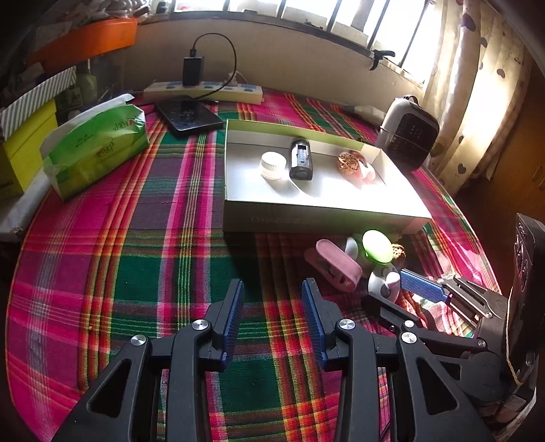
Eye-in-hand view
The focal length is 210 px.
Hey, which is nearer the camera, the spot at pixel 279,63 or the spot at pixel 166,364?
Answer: the spot at pixel 166,364
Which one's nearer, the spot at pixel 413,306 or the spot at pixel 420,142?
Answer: the spot at pixel 413,306
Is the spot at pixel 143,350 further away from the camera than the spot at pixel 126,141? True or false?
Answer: false
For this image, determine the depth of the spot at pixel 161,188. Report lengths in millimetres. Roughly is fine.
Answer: 185 millimetres
